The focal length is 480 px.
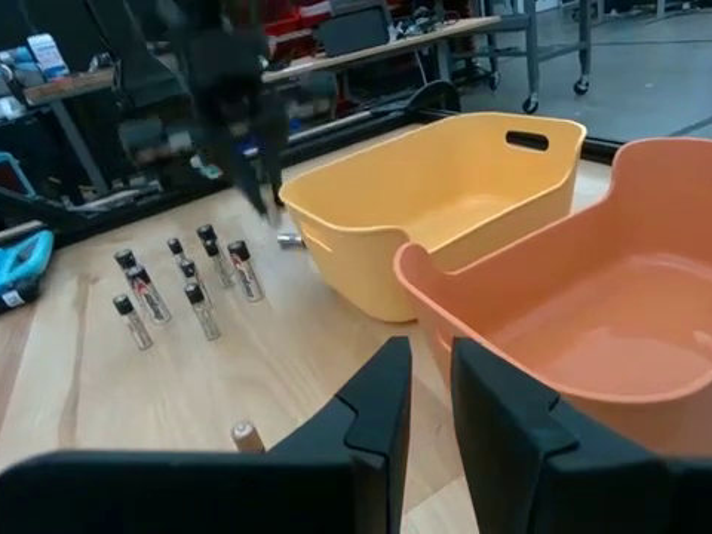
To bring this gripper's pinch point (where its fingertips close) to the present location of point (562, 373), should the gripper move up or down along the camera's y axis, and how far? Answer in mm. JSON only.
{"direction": "down", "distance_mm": 36}

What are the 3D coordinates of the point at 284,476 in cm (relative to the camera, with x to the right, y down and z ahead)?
(-0.5, 1.5, 3.5)

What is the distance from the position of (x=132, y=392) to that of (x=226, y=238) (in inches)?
9.04

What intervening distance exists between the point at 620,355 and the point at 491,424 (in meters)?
0.203

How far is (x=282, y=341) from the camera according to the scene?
12.99 inches

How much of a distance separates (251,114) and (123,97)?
284mm

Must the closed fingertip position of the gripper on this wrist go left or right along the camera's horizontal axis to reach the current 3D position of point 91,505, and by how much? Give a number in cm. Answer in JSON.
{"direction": "left", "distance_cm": 3.7}

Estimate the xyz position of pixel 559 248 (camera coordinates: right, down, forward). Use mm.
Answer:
(123, -11, 281)

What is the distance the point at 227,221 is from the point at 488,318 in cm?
37.6

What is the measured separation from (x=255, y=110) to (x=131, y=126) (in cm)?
9.5

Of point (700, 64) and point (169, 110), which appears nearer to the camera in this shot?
point (169, 110)

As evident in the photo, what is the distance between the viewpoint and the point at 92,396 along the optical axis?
1.074 ft

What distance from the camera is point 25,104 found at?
2.298 m

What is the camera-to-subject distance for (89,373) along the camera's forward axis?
35.4 cm

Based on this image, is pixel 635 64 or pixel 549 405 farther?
pixel 635 64

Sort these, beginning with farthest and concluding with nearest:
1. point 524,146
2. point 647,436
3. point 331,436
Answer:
point 524,146
point 647,436
point 331,436

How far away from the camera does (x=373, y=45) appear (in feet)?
9.546

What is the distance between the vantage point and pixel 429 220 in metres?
0.427

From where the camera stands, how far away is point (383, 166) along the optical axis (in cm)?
40.4

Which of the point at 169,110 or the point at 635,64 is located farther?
the point at 635,64

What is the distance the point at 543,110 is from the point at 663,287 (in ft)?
11.811

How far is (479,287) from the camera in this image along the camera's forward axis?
26.2 centimetres

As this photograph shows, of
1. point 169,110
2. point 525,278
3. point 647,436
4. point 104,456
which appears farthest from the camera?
point 169,110

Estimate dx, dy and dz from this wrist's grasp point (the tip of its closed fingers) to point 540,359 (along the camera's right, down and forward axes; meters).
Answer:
(0.082, 0.031, 0.143)

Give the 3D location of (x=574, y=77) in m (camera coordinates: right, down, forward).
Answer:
(1.875, -1.619, 3.978)

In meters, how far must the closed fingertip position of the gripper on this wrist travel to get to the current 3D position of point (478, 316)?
0.166

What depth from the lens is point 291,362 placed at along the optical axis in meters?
0.308
